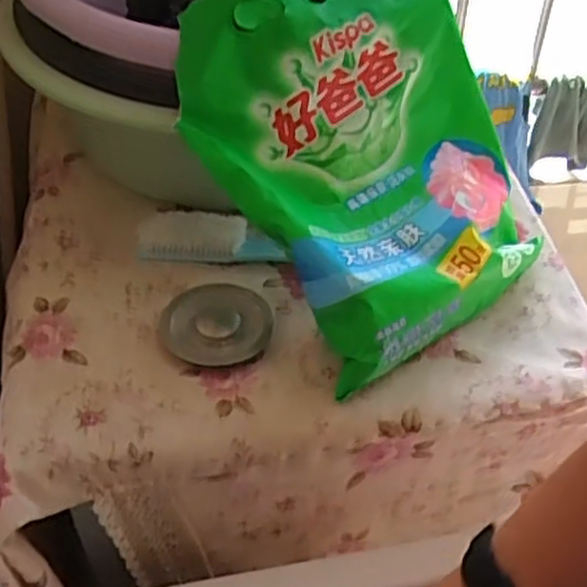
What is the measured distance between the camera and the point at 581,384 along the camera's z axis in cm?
54.0

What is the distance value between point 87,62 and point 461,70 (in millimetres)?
290

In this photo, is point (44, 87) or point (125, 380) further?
point (44, 87)

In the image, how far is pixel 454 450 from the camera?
556mm

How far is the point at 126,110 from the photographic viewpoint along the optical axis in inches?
23.08

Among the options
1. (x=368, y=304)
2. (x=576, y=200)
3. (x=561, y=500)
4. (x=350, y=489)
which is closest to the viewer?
(x=561, y=500)

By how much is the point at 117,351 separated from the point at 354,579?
0.239 m

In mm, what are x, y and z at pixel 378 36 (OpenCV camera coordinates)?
(65, -191, 573)

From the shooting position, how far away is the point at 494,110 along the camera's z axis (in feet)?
3.525

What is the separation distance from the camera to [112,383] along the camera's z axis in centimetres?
53.6

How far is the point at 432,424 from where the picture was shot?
52.8 centimetres

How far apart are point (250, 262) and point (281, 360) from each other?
11.1 cm

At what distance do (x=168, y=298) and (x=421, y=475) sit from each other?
9.53 inches

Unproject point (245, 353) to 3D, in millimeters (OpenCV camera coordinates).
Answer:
(-35, 45, 563)

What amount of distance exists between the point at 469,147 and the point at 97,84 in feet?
0.957

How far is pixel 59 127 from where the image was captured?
2.472ft

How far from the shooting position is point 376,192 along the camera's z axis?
22.52 inches

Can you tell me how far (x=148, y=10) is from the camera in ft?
2.241

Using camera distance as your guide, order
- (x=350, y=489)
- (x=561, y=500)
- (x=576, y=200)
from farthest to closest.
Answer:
(x=576, y=200)
(x=350, y=489)
(x=561, y=500)

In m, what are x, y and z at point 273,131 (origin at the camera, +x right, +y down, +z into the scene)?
(-0.014, -0.117, 0.561)

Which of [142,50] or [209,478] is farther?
[142,50]

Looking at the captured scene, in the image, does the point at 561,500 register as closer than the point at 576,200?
Yes

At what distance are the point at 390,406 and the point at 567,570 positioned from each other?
0.165m
